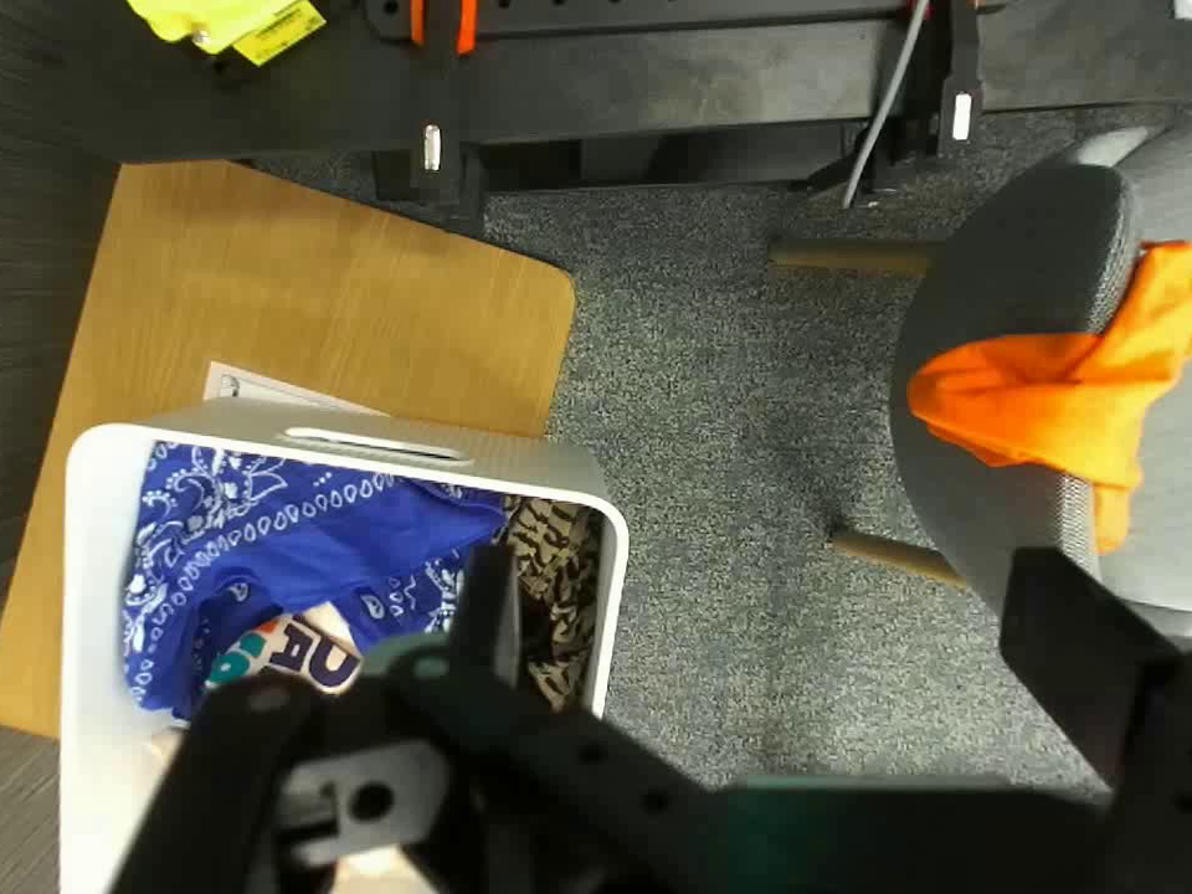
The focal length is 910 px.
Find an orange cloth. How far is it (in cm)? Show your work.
Location: (1032, 399)
Edges: (1014, 463), (1170, 242)
Span in the image = √((1170 - 1014)² + (463 - 242)²) = 271 px
True span ≈ 14.3 cm
Depth = focal length × true span / span in the image = 910 × 14.3 / 271 = 48.0 cm
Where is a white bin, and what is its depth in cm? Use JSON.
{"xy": [386, 445], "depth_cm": 51.3}
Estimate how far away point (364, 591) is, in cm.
53.2
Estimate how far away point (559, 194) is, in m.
1.242
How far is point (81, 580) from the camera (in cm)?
49.2
